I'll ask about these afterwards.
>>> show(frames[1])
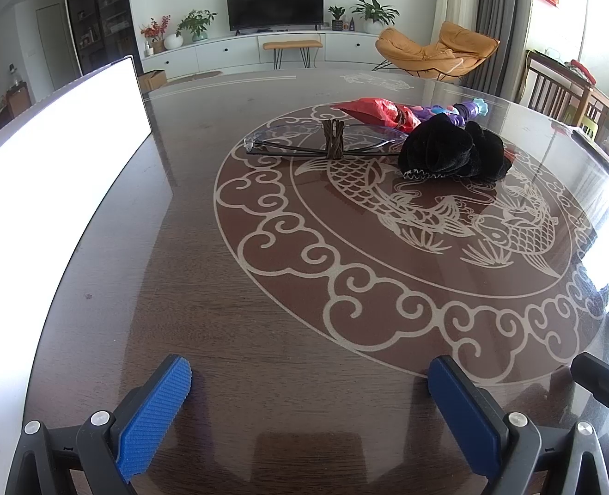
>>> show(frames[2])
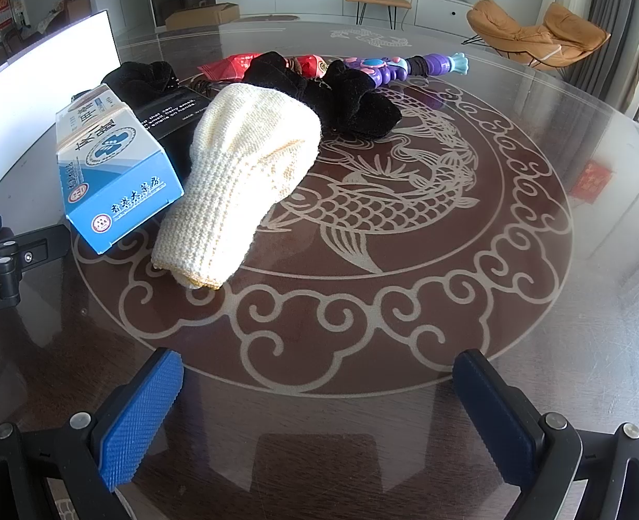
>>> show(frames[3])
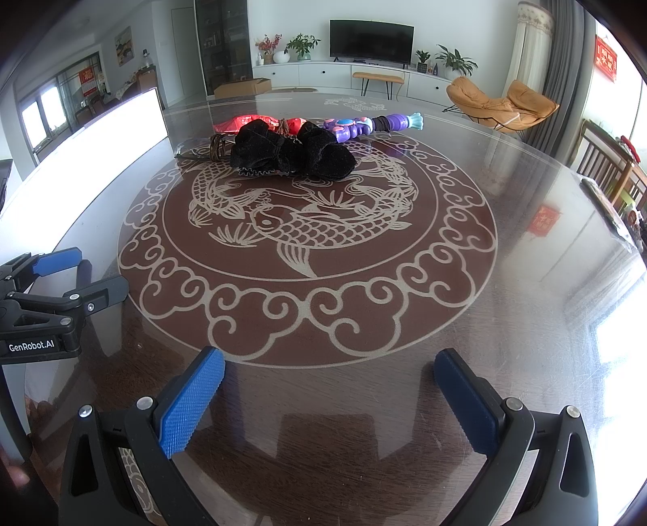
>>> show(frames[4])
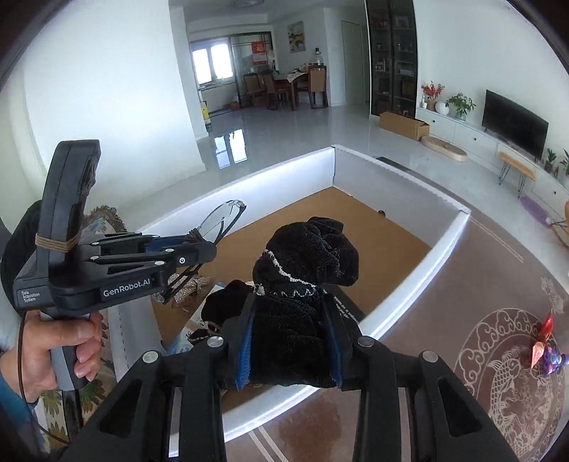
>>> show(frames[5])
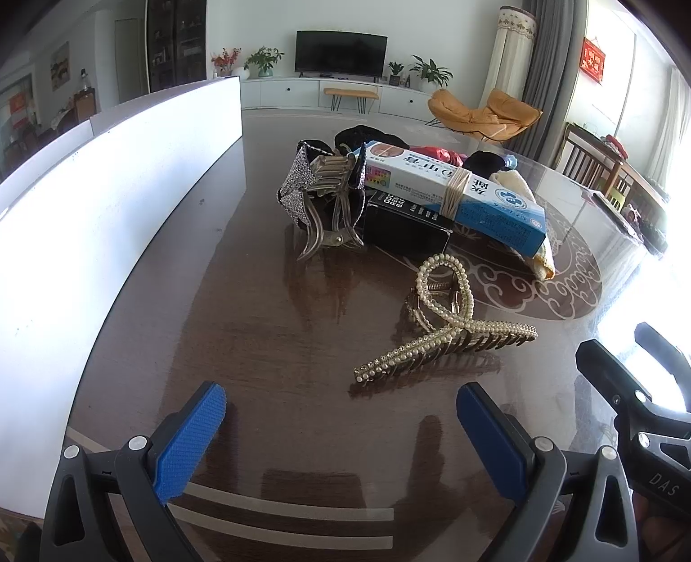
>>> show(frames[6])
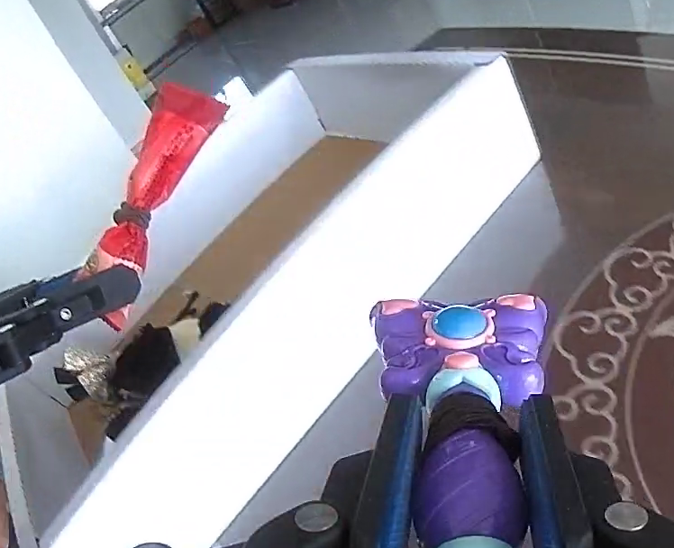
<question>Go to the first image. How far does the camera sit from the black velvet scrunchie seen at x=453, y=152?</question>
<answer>The depth of the black velvet scrunchie seen at x=453, y=152 is 15.0 cm.</answer>
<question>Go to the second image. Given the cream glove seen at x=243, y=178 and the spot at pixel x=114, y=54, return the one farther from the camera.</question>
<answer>Checking the cream glove seen at x=243, y=178 against the spot at pixel x=114, y=54, the farther from the camera turns out to be the spot at pixel x=114, y=54.</answer>
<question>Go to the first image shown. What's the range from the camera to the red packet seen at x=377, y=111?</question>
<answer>The z-distance from the camera to the red packet seen at x=377, y=111 is 17.8 cm.</answer>
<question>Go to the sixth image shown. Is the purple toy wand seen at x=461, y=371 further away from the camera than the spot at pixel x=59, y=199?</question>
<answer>no</answer>
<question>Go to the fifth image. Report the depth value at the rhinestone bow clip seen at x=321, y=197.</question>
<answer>In camera coordinates, the rhinestone bow clip seen at x=321, y=197 has a depth of 16.5 cm.</answer>
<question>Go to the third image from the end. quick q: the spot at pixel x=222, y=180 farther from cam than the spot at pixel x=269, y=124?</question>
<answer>no</answer>
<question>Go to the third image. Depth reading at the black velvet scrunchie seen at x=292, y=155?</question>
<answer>The black velvet scrunchie seen at x=292, y=155 appears at a camera distance of 16.8 cm.</answer>
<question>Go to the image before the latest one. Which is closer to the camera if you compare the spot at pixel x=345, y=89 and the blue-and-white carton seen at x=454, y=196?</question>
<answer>Comparing how far the spot at pixel x=345, y=89 and the blue-and-white carton seen at x=454, y=196 are from the camera, the nearer is the blue-and-white carton seen at x=454, y=196.</answer>
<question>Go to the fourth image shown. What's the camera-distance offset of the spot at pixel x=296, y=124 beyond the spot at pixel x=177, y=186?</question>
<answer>With the spot at pixel x=177, y=186 set to zero depth, the spot at pixel x=296, y=124 sits at 96.7 cm.</answer>
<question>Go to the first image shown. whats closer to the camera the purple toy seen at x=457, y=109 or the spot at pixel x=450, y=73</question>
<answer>Between the spot at pixel x=450, y=73 and the purple toy seen at x=457, y=109, the nearer to the camera turns out to be the purple toy seen at x=457, y=109.</answer>
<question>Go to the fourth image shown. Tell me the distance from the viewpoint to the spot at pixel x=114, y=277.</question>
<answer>The distance between the camera and the spot at pixel x=114, y=277 comes out to 10.0 cm.</answer>
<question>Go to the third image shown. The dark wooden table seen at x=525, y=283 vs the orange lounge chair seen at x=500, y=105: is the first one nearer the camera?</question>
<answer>yes</answer>
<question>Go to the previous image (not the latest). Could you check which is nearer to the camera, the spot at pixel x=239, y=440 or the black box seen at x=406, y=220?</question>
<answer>Of the spot at pixel x=239, y=440 and the black box seen at x=406, y=220, nearest the camera position is the spot at pixel x=239, y=440.</answer>
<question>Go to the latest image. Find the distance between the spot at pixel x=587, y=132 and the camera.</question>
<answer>The distance from the camera to the spot at pixel x=587, y=132 is 45.8 cm.</answer>
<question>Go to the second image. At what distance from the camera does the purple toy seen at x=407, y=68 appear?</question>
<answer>From where the picture was taken, the purple toy seen at x=407, y=68 is about 22.5 cm away.</answer>
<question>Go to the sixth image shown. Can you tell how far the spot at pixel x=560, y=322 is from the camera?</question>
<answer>The camera is separated from the spot at pixel x=560, y=322 by 33.9 cm.</answer>
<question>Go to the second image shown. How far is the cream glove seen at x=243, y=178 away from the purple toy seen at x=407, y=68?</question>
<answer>The cream glove seen at x=243, y=178 and the purple toy seen at x=407, y=68 are 20.2 cm apart.</answer>
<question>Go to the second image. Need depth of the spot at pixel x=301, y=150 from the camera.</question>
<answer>Measured from the camera, the spot at pixel x=301, y=150 is 11.9 cm away.</answer>
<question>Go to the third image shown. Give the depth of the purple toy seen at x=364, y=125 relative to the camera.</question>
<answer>The estimated depth of the purple toy seen at x=364, y=125 from the camera is 22.5 cm.</answer>
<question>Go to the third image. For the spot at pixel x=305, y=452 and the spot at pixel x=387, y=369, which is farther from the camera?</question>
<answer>Looking at the spot at pixel x=305, y=452 and the spot at pixel x=387, y=369, the one further back is the spot at pixel x=387, y=369.</answer>
